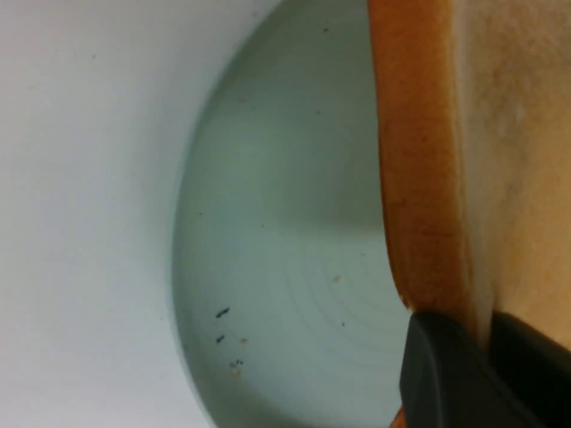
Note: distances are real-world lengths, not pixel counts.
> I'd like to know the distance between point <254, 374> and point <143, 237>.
5.9 centimetres
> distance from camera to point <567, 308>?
15.7 centimetres
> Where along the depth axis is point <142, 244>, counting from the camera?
15.7 centimetres
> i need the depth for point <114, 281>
15.5 centimetres
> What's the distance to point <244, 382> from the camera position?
17.4 centimetres
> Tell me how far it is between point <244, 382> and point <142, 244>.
5.7 centimetres
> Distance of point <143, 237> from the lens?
15.7 centimetres
